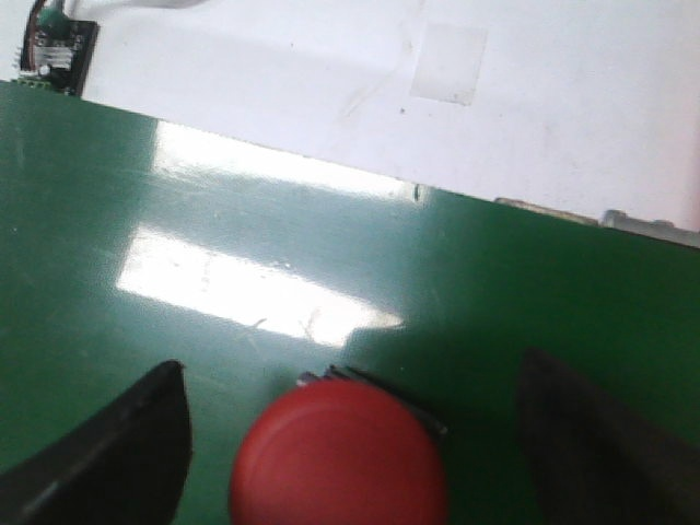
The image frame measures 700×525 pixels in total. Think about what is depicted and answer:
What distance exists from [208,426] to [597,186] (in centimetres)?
19.2

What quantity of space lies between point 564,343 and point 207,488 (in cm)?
11.9

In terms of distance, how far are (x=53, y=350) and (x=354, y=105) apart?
169mm

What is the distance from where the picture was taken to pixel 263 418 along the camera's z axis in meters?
0.112

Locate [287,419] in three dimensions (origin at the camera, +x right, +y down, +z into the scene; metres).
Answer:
(-0.012, 0.034, 0.108)

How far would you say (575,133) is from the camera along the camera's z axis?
9.87 inches

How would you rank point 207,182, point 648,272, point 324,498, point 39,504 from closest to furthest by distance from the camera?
point 39,504, point 324,498, point 648,272, point 207,182

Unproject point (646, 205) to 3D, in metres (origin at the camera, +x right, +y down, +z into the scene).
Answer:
(0.133, -0.020, 0.240)

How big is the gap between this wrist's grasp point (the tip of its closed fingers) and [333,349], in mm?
57

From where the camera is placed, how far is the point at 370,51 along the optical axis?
27.2cm

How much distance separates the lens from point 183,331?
0.180 metres

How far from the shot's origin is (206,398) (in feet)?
0.571

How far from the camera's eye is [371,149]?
0.260 metres

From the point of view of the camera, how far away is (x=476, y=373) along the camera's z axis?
16.7cm

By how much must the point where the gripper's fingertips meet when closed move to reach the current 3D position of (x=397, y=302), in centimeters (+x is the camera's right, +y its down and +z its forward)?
(1.4, -1.5, 5.7)

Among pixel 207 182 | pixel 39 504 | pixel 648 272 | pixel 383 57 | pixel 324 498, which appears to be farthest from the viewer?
pixel 383 57

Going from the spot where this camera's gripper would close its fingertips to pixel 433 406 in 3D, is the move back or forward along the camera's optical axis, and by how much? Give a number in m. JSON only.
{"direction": "forward", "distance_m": 0.050}

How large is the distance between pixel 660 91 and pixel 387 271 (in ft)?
0.560

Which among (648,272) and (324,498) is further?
(648,272)

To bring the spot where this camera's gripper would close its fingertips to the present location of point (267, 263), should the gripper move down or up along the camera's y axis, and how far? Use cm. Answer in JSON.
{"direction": "up", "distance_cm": 2.7}

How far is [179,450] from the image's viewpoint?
0.359ft

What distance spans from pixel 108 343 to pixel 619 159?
22.5 centimetres

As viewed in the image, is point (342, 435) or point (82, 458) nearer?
point (82, 458)

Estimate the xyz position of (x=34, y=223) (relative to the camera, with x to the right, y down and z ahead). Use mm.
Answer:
(-111, -9, 193)

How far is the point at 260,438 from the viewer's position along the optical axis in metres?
0.108

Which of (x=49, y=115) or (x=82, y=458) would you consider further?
(x=49, y=115)

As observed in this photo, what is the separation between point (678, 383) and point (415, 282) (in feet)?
0.269
